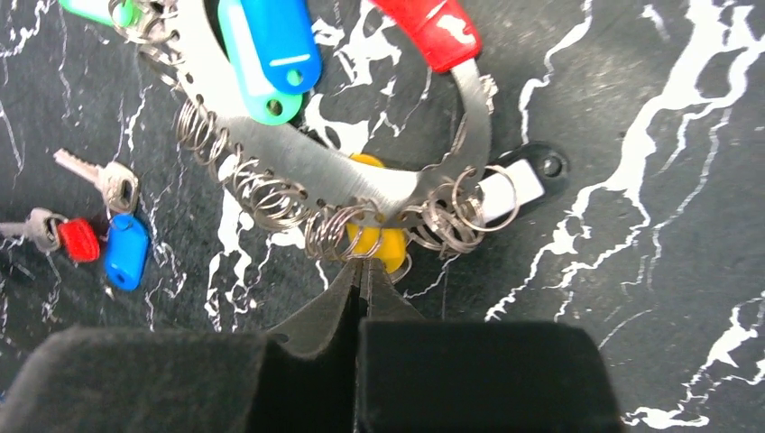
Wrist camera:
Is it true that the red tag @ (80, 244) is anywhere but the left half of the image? no
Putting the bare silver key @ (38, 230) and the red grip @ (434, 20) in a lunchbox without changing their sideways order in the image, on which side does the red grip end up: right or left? right
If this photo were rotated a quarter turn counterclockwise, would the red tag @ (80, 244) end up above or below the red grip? below
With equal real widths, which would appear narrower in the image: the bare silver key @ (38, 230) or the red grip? the bare silver key
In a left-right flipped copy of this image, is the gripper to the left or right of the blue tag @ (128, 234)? left
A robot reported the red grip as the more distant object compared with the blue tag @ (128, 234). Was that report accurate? no
